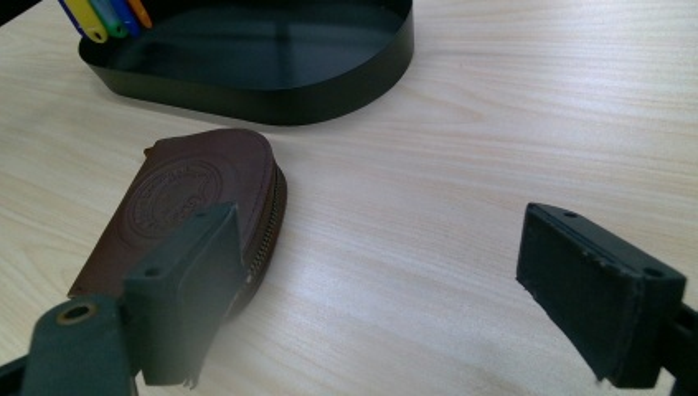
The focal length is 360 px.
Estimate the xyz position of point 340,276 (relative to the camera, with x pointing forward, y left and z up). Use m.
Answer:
(0.166, 0.004, -0.036)

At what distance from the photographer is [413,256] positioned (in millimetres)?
165

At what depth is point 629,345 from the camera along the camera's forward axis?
66 millimetres

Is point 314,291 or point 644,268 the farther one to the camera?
point 314,291

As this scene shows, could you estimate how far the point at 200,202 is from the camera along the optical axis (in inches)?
6.77

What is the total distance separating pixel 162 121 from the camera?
0.263 m

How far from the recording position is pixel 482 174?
18.4cm

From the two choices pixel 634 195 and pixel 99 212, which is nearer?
pixel 634 195

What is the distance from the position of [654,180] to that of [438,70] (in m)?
0.134

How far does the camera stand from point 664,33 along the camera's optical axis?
0.219 meters

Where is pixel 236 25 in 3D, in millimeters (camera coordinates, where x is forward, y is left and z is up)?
(324, 102, 157)

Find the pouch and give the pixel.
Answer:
[193,207]

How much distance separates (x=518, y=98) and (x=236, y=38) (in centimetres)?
23.6

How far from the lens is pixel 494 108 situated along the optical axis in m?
0.209

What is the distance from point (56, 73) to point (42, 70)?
1.09 inches

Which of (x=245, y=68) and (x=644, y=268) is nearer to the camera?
(x=644, y=268)

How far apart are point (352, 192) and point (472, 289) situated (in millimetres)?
78

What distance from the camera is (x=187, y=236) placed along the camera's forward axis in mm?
79
